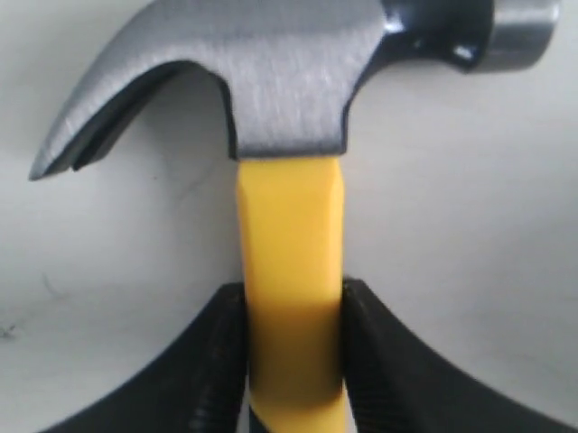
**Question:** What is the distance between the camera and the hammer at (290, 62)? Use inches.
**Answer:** It's 3.2 inches away.

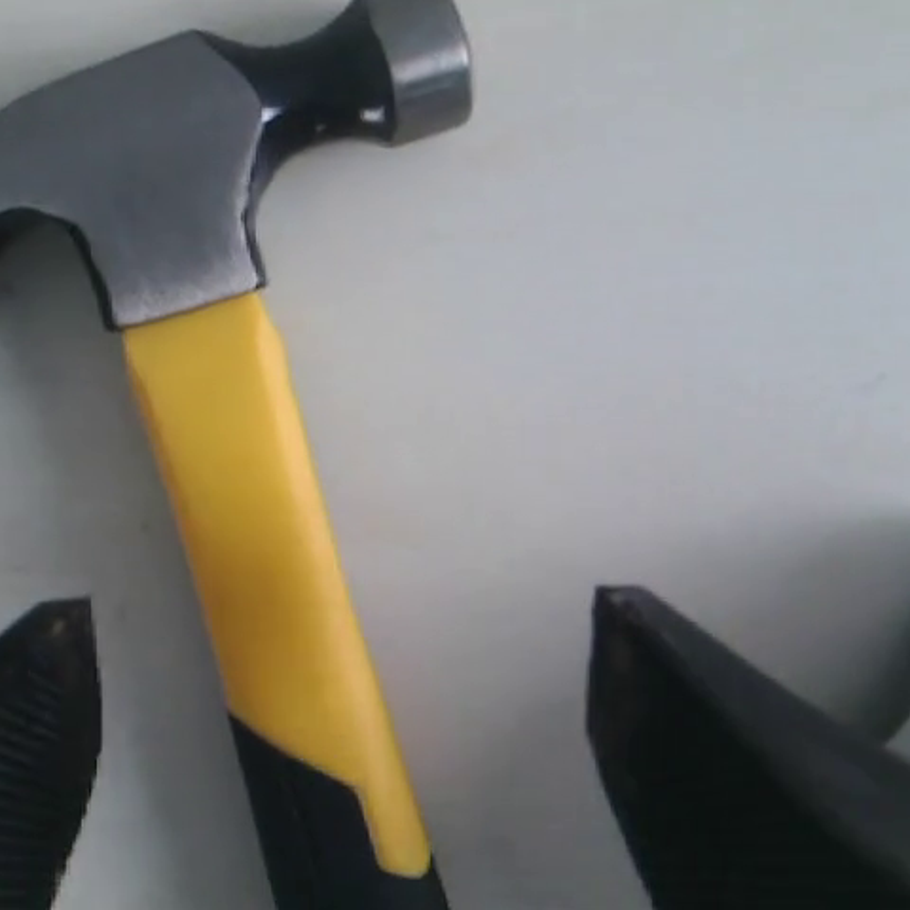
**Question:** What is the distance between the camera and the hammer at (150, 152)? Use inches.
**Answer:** It's 5.5 inches away.

